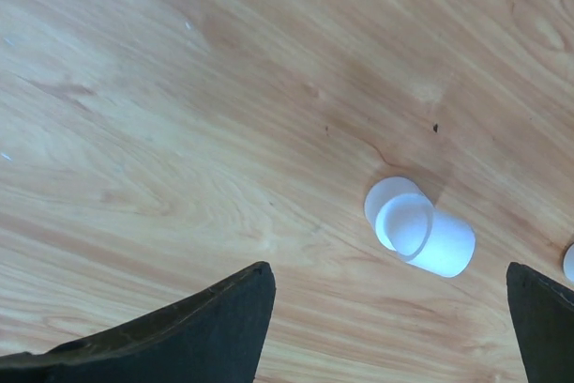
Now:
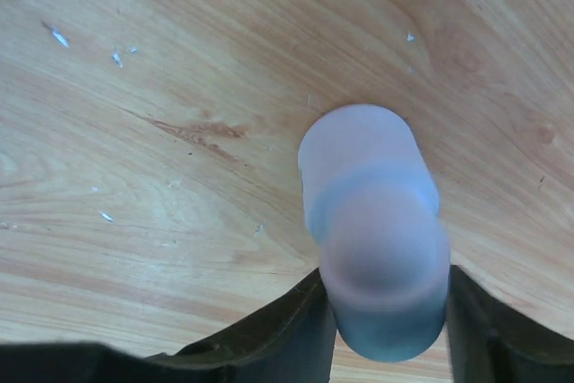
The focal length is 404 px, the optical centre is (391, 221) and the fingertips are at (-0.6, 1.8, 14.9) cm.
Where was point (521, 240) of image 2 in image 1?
[336, 186]
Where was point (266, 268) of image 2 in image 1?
[131, 207]
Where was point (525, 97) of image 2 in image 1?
[283, 63]
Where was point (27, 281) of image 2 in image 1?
out of view
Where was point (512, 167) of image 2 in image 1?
[296, 117]
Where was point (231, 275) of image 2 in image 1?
[104, 214]
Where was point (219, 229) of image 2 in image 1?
[88, 169]
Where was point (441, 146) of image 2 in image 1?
[234, 101]
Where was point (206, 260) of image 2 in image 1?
[82, 198]
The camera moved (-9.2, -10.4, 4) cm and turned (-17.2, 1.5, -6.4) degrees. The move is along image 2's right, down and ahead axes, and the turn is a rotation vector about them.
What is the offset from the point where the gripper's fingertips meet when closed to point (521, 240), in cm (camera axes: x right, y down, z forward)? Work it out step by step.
Same point in image 1: (336, 186)
Lens distortion: small
Corrected for the turn = (336, 186) rotated by (17.2, -1.5, 6.4) degrees = (332, 49)
Parallax in y = 49 - 240 = -191 px
Pixels from centre = 49 - 221 = -172 px
Depth = (focal length × move down - pixels from centre × move ahead) / parallax = (404 × (-10.4) - (-172) × 4) / (-191) = (-4201.6 - (-688)) / (-191) = -3513.6 / (-191) = 18.4 cm
Right of the camera = (x - centre x) × depth / focal length = (521 - 391) × 18.4 / 404 = 5.9 cm
Down from the camera = (y - centre y) × depth / focal length = (240 - 221) × 18.4 / 404 = 0.9 cm
From the fingertips = (right, down, depth) - fingertips = (5.9, 0.9, 18.4) - (-0.6, 1.8, 14.9) = (6.5, -0.9, 3.5) cm
Is that point where the fingertips would close? no
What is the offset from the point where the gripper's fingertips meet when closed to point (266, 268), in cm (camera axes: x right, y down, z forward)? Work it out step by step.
Same point in image 1: (131, 207)
Lens distortion: small
Corrected for the turn = (131, 207) rotated by (17.2, -1.5, 6.4) degrees = (107, 46)
Parallax in y = 46 - 268 = -222 px
Pixels from centre = 46 - 221 = -175 px
Depth = (focal length × move down - pixels from centre × move ahead) / parallax = (404 × (-10.4) - (-175) × 4) / (-222) = (-4201.6 - (-700)) / (-222) = -3501.6 / (-222) = 15.8 cm
Right of the camera = (x - centre x) × depth / focal length = (266 - 391) × 15.8 / 404 = -4.9 cm
Down from the camera = (y - centre y) × depth / focal length = (268 - 221) × 15.8 / 404 = 1.8 cm
From the fingertips = (right, down, depth) - fingertips = (-4.9, 1.8, 15.8) - (-0.6, 1.8, 14.9) = (-4.3, 0.0, 0.9) cm
Is that point where the fingertips would close? maybe
